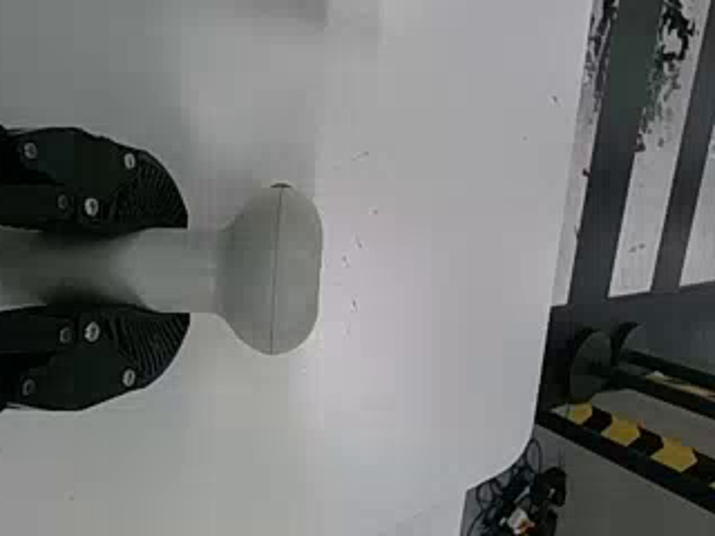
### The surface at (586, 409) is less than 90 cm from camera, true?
No

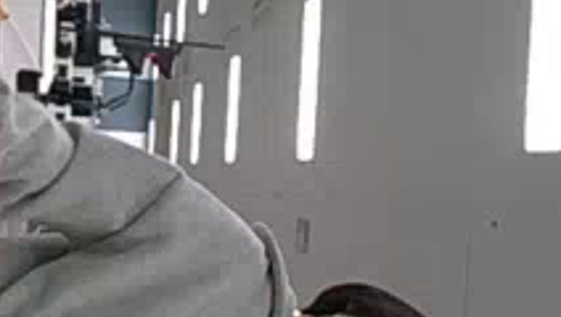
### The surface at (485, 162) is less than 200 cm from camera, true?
No

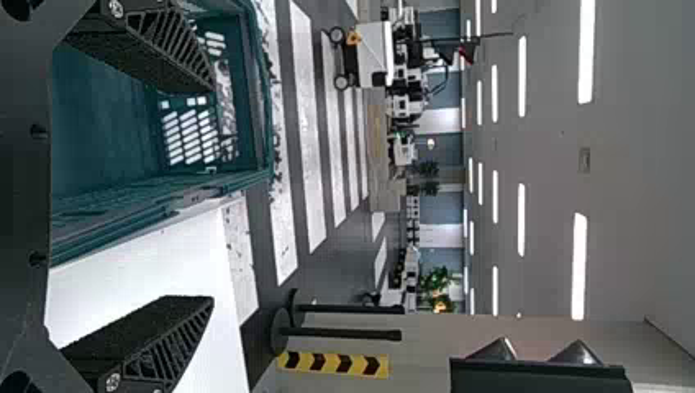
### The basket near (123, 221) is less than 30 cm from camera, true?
Yes

